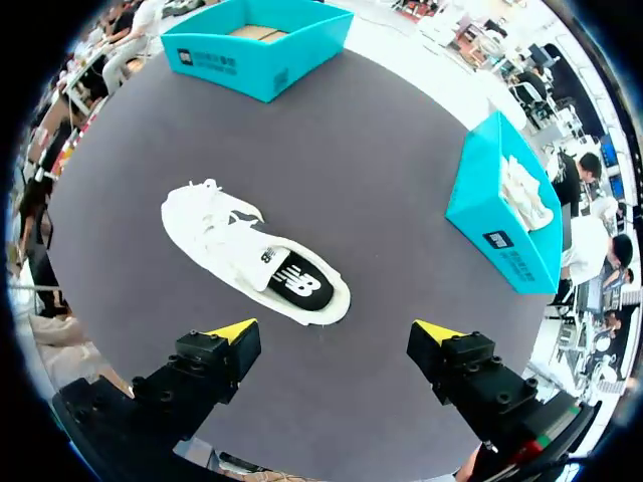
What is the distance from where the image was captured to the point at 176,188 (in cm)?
27.1

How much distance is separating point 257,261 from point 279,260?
2.3cm

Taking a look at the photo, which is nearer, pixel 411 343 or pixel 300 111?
pixel 411 343

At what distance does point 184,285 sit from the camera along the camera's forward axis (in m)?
0.260

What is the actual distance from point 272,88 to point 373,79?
258 millimetres

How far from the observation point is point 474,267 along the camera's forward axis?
15.27 inches

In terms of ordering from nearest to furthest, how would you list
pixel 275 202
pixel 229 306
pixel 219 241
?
pixel 219 241 → pixel 229 306 → pixel 275 202

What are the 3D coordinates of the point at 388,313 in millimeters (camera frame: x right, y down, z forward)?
(86, 110, 330)

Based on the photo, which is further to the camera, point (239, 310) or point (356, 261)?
point (356, 261)

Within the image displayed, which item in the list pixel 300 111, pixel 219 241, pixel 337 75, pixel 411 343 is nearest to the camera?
pixel 411 343

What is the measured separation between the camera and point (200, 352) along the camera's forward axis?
6.3cm

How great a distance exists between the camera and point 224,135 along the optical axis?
0.982 ft

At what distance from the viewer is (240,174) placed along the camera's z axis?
0.985 ft

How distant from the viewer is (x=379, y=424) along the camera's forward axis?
30.0cm

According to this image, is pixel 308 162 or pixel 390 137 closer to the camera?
pixel 308 162

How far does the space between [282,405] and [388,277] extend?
11.10 inches

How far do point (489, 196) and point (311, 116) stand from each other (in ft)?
1.118

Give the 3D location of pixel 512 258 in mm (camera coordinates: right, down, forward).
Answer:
(378, 25, 335)

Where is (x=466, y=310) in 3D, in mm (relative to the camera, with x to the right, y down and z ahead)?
(276, 135, 371)

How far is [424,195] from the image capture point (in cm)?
37.4

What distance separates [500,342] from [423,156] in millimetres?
518

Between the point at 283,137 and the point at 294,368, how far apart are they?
0.381 metres

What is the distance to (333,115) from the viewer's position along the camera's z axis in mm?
350
